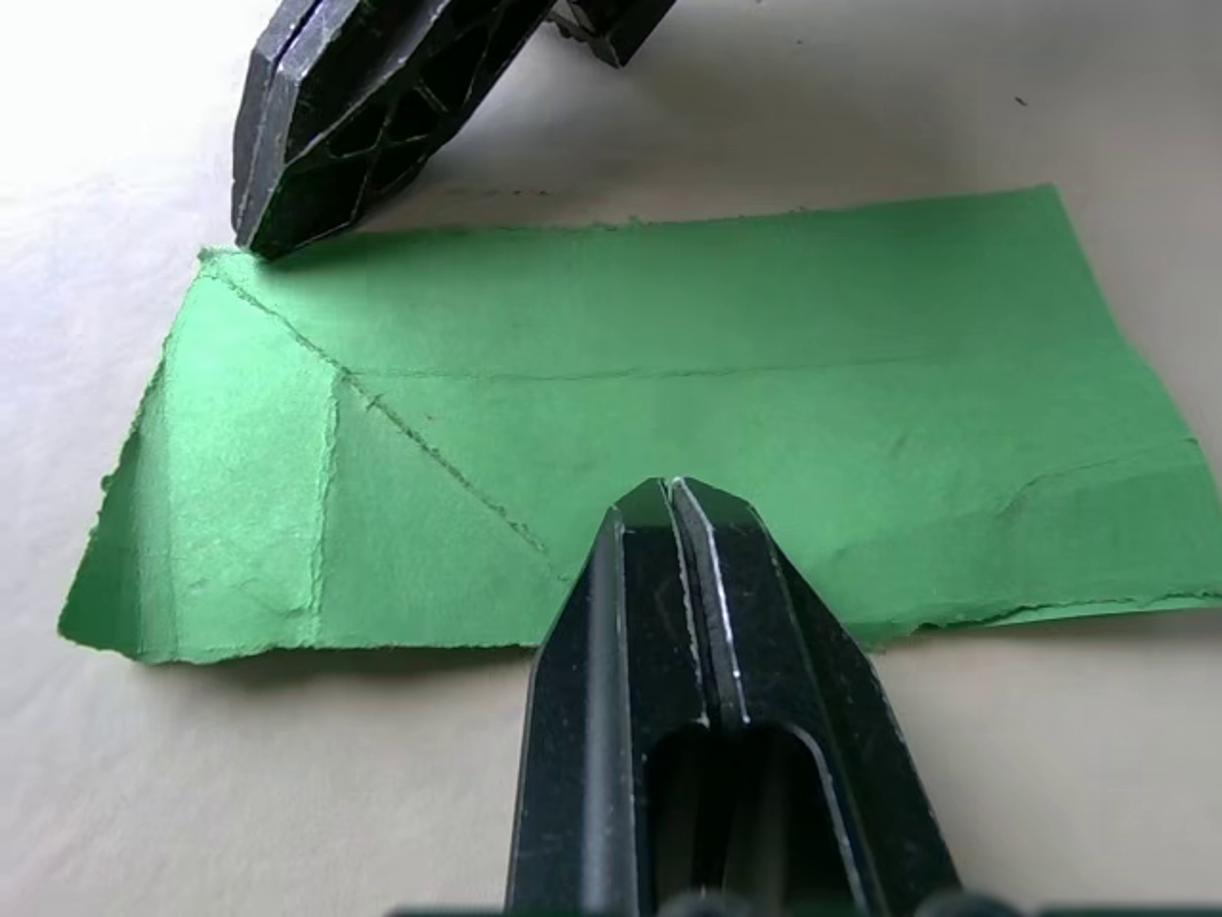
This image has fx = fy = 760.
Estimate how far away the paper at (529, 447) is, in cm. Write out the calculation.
Physical size ≈ 15.2 cm
Endpoints: (108, 477), (1171, 402)
Size in the image = sqrt((1171 - 108)^2 + (477 - 402)^2) = 1066 px
Depth = focal length * physical size / size in the image = 760 * 15.2 / 1066 = 10.8 cm
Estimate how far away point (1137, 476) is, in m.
0.10
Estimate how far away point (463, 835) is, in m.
0.08
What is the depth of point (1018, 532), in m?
0.10
